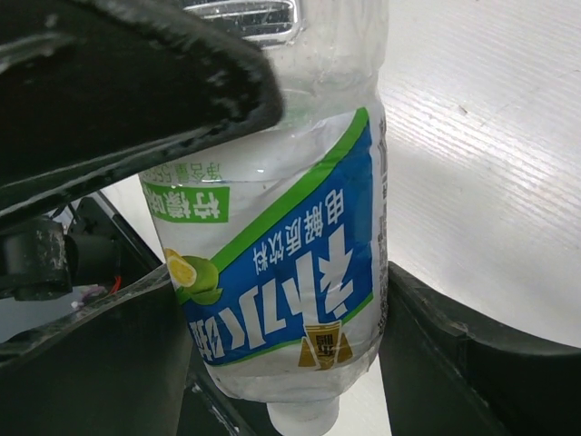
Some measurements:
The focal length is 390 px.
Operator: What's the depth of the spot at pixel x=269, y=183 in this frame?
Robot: 81 millimetres
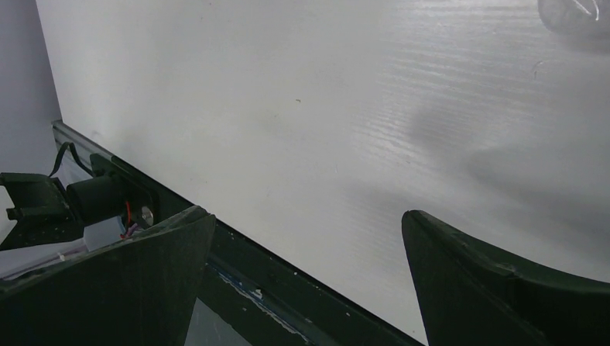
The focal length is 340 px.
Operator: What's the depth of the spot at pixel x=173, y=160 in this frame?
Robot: 387 millimetres
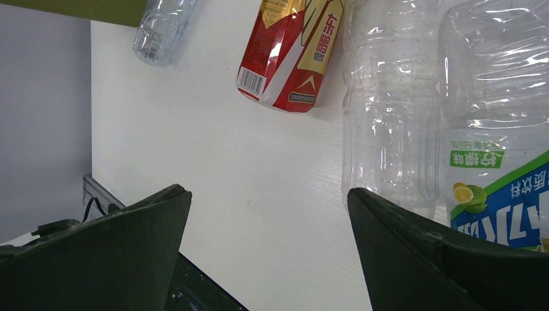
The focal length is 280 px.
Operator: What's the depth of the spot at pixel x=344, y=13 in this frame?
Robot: 231 millimetres
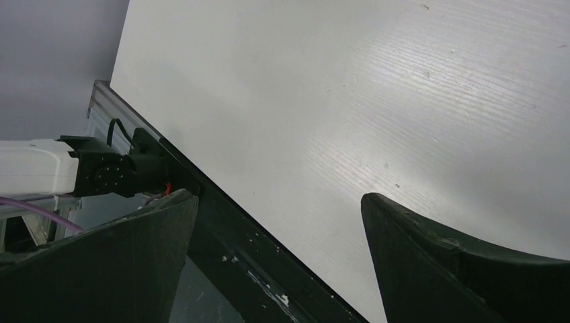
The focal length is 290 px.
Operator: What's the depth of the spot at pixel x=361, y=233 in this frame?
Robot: 312 millimetres
